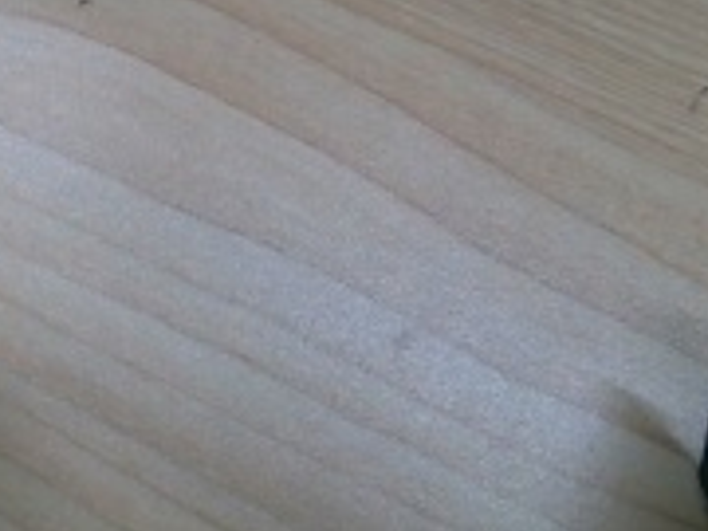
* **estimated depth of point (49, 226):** 133 mm
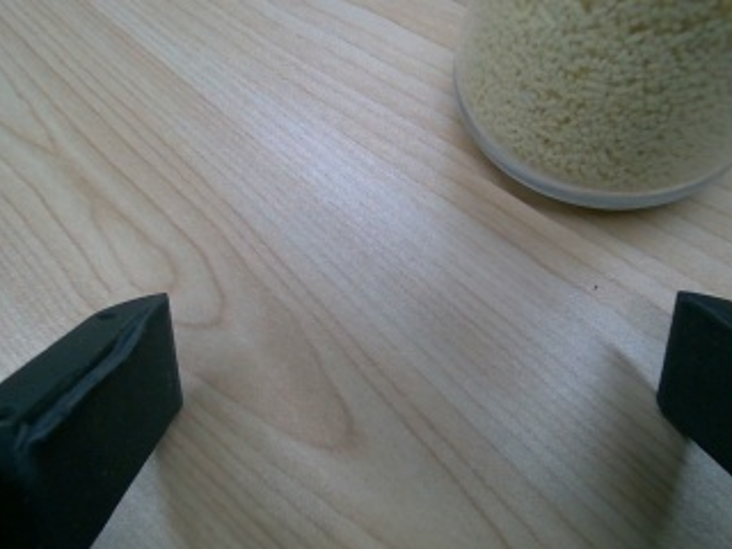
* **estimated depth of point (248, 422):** 127 mm
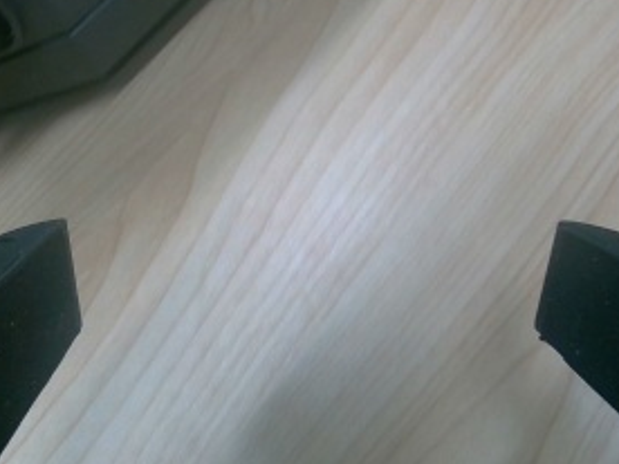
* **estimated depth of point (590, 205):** 146 mm
